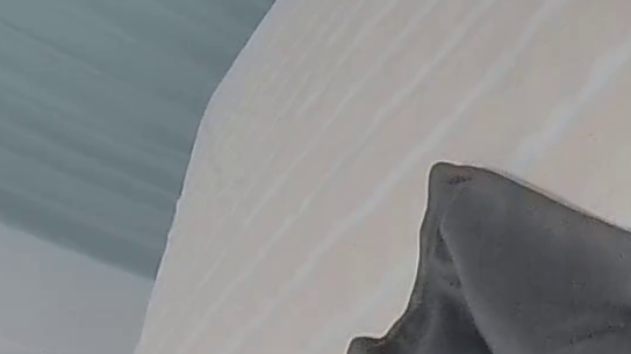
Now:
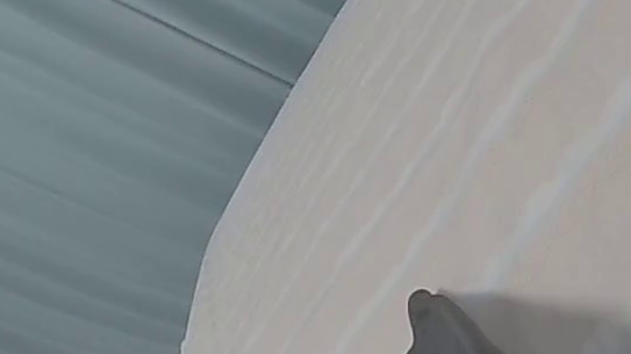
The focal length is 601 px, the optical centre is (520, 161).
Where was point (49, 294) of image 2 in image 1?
[39, 151]
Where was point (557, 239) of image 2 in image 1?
[626, 95]
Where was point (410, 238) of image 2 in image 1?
[461, 94]
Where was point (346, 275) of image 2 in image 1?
[387, 128]
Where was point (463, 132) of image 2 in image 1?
[523, 1]
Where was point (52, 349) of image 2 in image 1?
[38, 207]
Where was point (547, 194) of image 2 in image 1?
[617, 57]
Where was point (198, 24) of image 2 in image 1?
out of view
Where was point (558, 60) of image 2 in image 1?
out of view
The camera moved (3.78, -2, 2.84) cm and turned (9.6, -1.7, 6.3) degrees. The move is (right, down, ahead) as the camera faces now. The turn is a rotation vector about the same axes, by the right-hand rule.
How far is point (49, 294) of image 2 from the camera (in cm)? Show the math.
Match in image 1: (39, 151)
Lens distortion: too large to triangulate
Depth ≈ 171.5 cm
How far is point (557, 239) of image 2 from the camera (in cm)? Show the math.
Match in image 1: (626, 95)
Lens distortion: small
Without the rotation = (626, 95) rotated by (-9.6, 1.7, -6.3) degrees = (641, 184)
Shift in x = 641 - 557 = 84 px
Pixels from centre = 641 - 520 = 121 px
Depth = (focal length * move right - pixels from centre * move ahead) / shift = (601 * 3.78 - 121 * 2.84) / 84 = (2271.78 - 343.64) / 84 = 1928.14 / 84 = 23.0 cm
